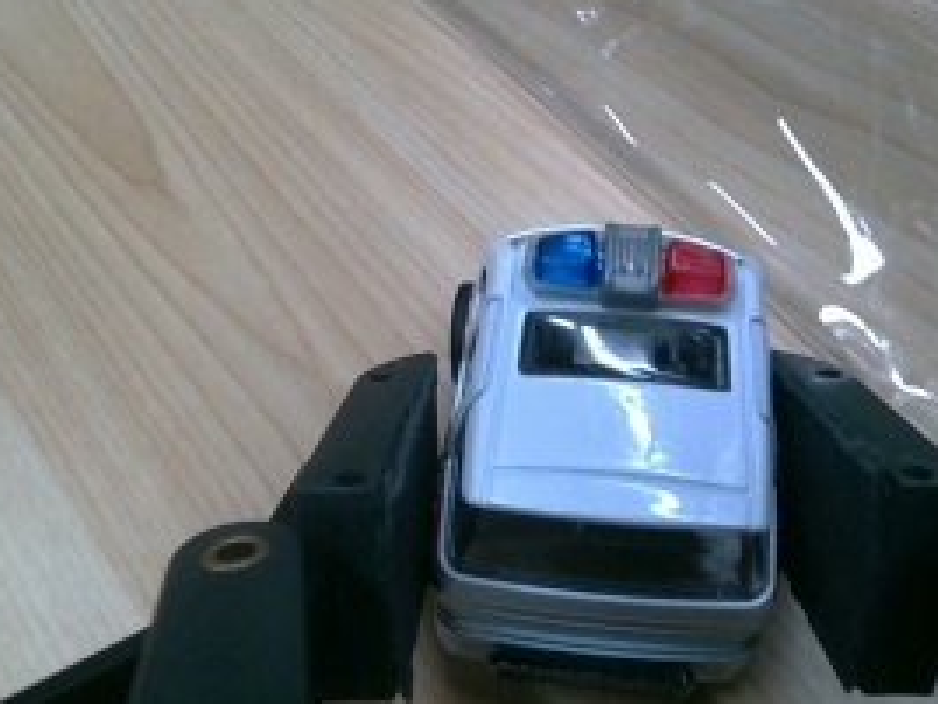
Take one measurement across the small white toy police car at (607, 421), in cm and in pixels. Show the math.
Physical size ~ 5.0 cm
Opposite edges: (607, 225), (607, 681)
Apparent size = 681 - 225 = 456 px
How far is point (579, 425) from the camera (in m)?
0.074
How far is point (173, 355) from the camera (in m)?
0.123
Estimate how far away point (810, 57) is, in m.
0.164
